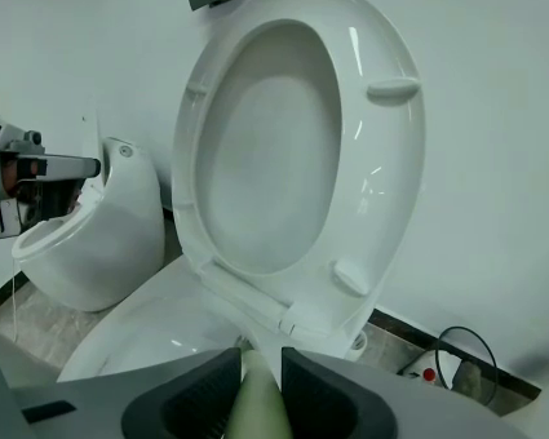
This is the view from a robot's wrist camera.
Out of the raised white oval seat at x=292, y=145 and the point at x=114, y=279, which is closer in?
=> The raised white oval seat at x=292, y=145
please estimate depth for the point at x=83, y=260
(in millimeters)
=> 484mm
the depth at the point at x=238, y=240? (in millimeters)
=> 302mm
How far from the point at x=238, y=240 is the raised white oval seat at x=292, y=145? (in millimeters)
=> 161mm
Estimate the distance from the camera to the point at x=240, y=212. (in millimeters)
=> 311mm
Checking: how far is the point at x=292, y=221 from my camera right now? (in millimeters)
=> 278mm
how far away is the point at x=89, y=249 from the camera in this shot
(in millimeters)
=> 497mm
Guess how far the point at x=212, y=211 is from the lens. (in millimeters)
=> 307mm
